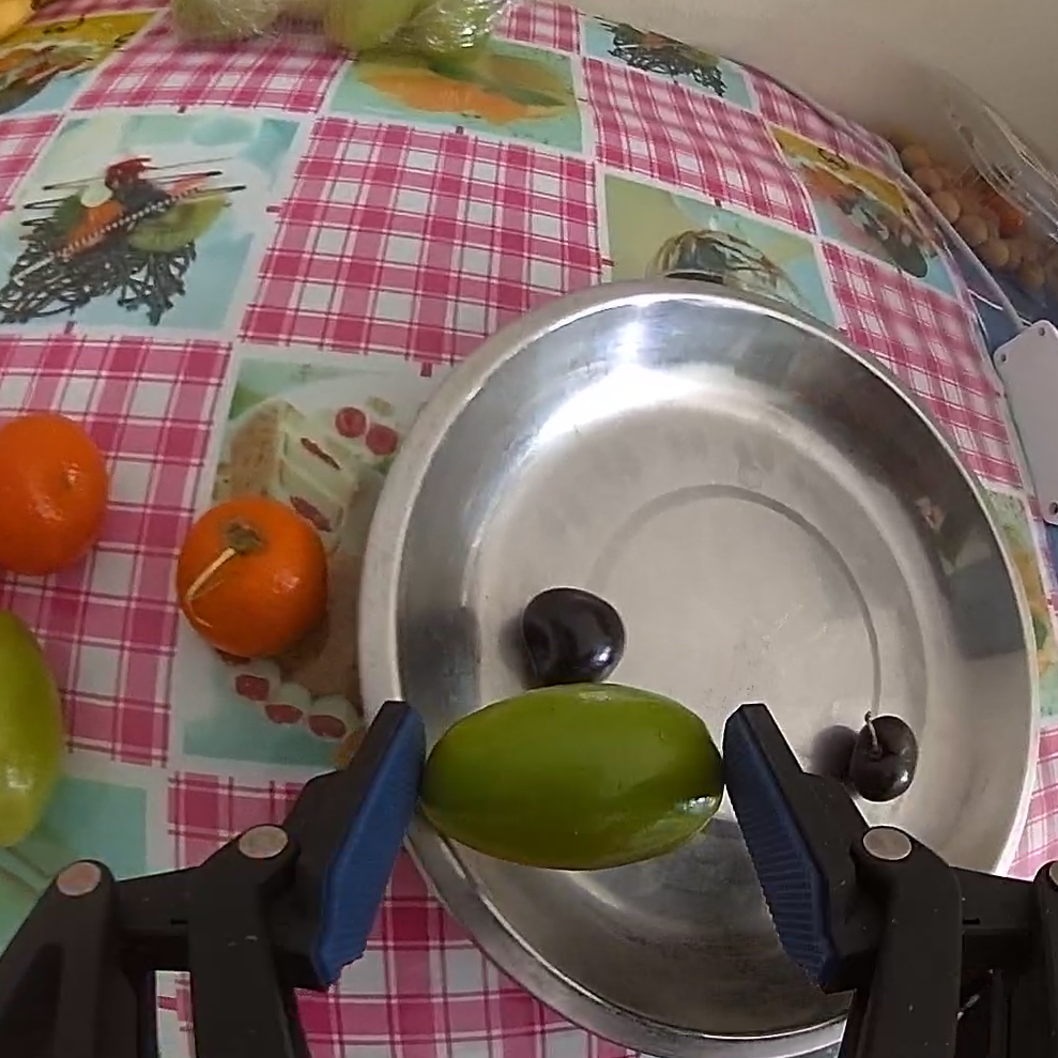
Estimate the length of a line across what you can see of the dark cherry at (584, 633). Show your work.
True size: about 2.5 cm
Edges: (522, 639), (623, 630)
Apparent size = sqrt((623 - 522)^2 + (639 - 630)^2) = 101 px
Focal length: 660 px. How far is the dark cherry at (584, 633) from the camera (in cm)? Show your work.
Distance = focal length * true size / apparent size = 660 * 2.5 / 101 = 16.3 cm
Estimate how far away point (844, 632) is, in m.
0.21
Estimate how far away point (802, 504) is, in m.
0.22
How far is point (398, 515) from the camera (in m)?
0.14
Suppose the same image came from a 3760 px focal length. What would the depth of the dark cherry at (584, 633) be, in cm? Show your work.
Distance = focal length * true size / apparent size = 3760 * 2.5 / 101 = 93.1 cm
